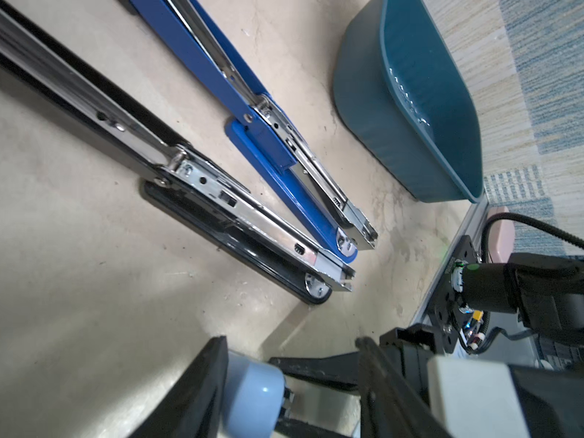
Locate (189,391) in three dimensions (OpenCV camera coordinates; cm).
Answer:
(-2.9, 4.5, 7.0)

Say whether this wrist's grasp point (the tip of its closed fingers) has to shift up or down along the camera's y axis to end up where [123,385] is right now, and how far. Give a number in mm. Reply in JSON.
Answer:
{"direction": "down", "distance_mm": 26}

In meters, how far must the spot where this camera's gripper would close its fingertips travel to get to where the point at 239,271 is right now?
0.077

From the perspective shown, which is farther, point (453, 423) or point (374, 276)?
point (374, 276)

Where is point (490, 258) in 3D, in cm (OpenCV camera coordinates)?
(36.3, 6.8, 45.2)

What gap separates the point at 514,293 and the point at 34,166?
1.403ft

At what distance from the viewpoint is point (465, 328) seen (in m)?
0.372

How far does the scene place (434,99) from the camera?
352mm

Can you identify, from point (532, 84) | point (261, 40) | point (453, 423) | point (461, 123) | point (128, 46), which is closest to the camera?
point (453, 423)

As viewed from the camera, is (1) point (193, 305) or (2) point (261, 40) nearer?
(1) point (193, 305)

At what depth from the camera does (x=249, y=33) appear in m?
0.193

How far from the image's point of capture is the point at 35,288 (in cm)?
10.4

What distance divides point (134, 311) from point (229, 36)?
0.183m

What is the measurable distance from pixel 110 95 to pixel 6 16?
36mm

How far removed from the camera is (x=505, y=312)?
305 mm

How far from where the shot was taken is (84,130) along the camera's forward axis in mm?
120

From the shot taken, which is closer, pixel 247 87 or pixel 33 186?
pixel 33 186

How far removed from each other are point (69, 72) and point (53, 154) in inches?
1.44

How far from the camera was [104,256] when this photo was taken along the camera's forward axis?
12.0cm

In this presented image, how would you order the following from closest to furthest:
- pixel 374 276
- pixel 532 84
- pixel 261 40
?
pixel 261 40
pixel 374 276
pixel 532 84

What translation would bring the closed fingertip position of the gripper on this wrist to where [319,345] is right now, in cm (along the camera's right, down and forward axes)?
(2.2, 4.5, 10.2)

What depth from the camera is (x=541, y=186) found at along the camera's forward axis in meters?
0.500

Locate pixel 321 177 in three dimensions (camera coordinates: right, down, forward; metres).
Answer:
(0.021, -0.029, 0.182)

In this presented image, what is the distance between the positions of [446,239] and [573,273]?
0.141m

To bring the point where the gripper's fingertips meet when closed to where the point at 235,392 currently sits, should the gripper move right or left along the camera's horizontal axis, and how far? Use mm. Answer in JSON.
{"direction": "left", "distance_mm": 17}

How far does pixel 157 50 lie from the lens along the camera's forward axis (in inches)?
5.75

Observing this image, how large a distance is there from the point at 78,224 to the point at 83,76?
0.202 ft
